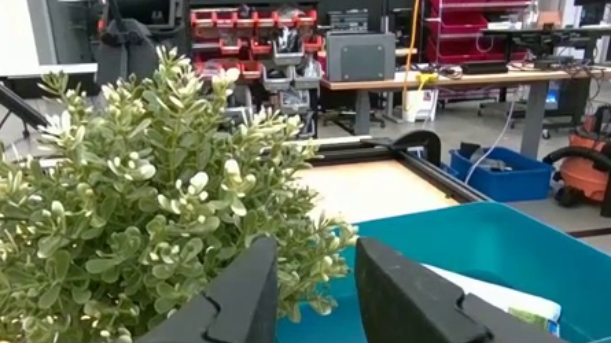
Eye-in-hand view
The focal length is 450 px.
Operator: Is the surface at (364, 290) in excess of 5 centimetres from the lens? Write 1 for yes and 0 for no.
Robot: 1
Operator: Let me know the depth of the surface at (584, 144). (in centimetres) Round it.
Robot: Roughly 232 centimetres from the viewpoint.
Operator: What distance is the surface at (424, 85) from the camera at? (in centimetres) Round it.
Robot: Close to 223 centimetres.
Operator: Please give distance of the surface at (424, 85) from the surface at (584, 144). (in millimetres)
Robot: Estimated: 870 millimetres.
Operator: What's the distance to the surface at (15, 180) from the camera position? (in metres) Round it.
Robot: 0.16 metres.
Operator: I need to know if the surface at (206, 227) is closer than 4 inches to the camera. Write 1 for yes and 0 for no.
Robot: 0
